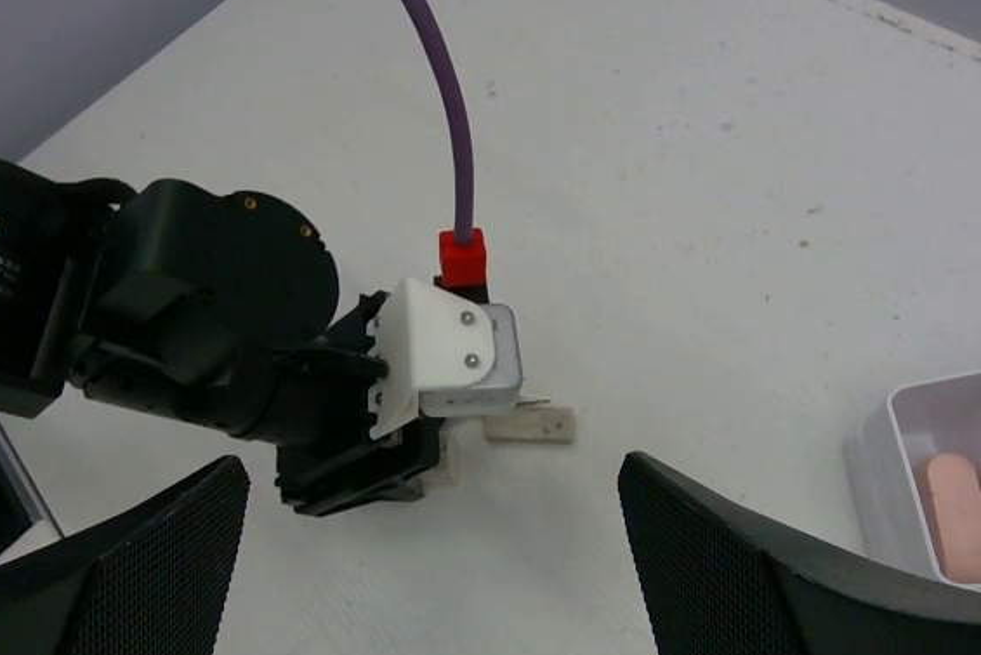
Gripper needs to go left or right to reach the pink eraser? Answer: Right
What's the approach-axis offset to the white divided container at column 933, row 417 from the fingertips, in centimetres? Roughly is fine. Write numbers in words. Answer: Twelve centimetres
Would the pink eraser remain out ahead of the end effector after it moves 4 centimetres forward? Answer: Yes
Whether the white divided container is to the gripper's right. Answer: Yes
